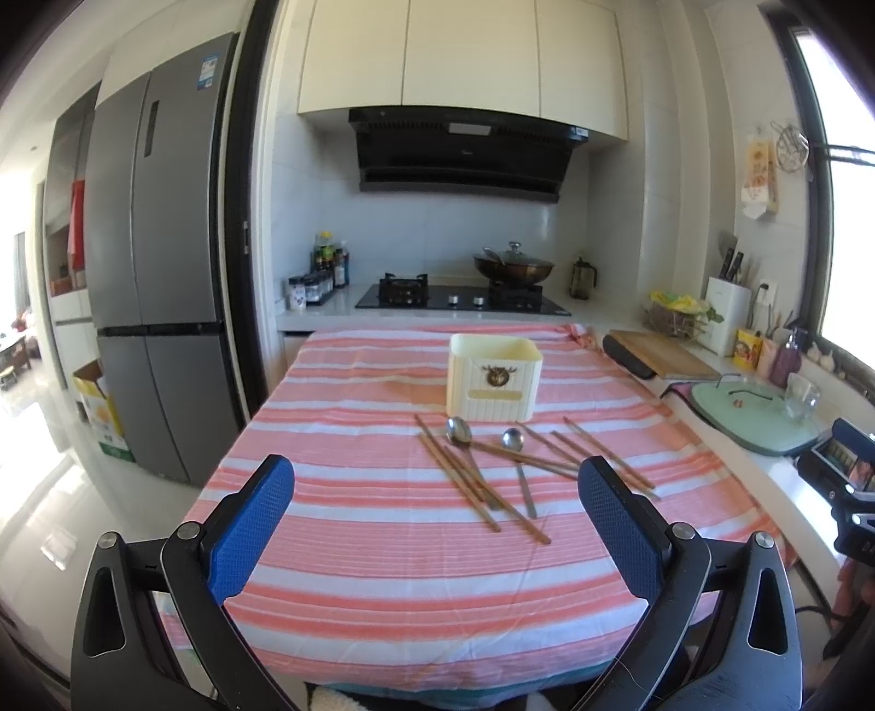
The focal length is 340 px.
Look at the fridge at (165, 371). Is the cream utensil holder at (493, 373) closer to the camera than that, or farther? Format: JSON -> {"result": "closer"}
The fridge at (165, 371): which way does the cream utensil holder at (493, 373) have to move to get there, right or left? Format: JSON -> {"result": "left"}
How do I get the fridge at (165, 371) to the location of the large steel spoon at (512, 440)? Answer in camera directions: left/right, up/down, forward/back. Measure in inches. Use signs: + is right and down and forward. Format: JSON -> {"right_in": 46.2, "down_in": 3.6, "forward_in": -18.7}
